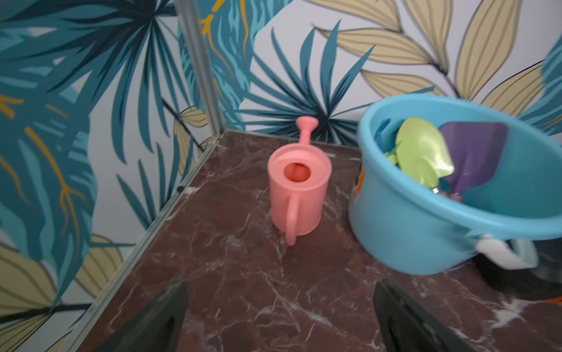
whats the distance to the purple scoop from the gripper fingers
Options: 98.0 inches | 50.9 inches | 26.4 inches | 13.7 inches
13.7 inches
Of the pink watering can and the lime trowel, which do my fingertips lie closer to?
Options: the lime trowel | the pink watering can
the pink watering can
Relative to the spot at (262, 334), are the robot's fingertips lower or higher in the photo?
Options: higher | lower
higher
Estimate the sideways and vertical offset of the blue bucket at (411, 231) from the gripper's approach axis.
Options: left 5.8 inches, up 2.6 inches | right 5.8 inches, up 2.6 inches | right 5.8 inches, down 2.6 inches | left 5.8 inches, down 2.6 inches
right 5.8 inches, down 2.6 inches
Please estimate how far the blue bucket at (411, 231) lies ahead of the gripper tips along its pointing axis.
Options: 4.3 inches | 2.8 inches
4.3 inches
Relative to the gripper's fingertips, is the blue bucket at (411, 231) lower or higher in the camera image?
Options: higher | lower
higher
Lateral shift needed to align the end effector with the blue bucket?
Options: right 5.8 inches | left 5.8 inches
right 5.8 inches
